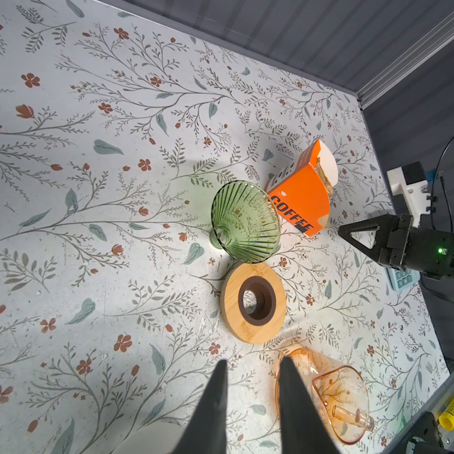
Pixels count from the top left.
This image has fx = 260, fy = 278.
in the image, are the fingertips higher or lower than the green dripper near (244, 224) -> lower
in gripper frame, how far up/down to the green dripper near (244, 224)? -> 67 mm down
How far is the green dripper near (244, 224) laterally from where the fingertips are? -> 8 mm to the left
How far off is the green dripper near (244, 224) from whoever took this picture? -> 353 mm
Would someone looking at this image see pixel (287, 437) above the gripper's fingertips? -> no
